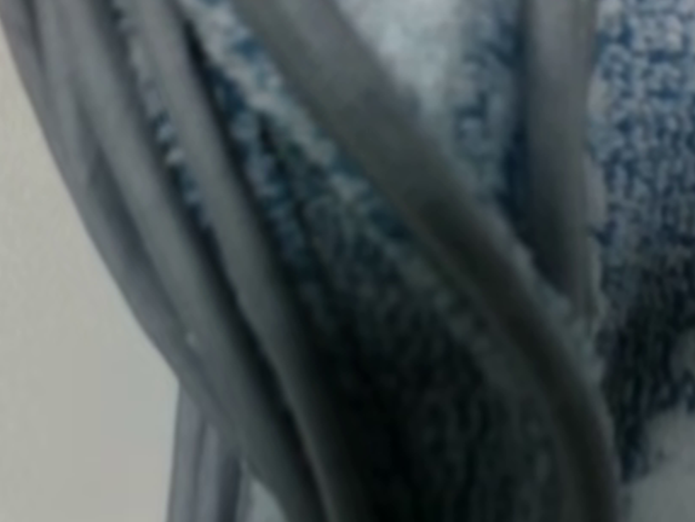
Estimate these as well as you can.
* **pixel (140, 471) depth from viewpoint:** 12.6 cm
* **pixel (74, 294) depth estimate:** 12.3 cm
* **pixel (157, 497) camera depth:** 12.6 cm
